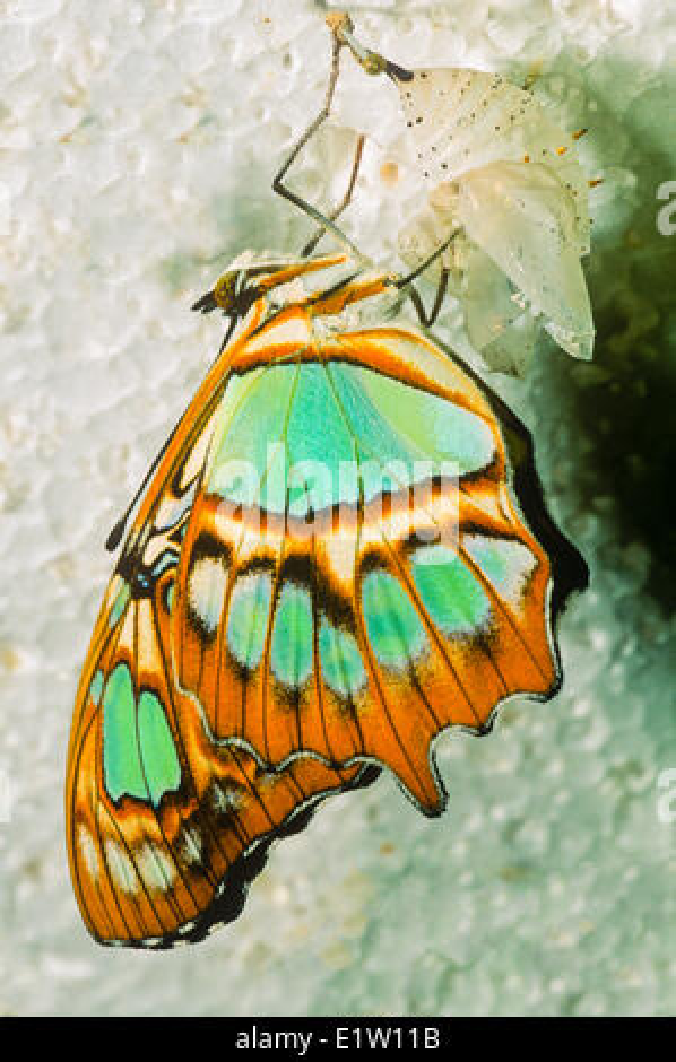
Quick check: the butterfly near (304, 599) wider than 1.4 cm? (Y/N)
Y
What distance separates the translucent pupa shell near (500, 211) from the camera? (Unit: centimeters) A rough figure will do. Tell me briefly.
It's about 12 cm away.
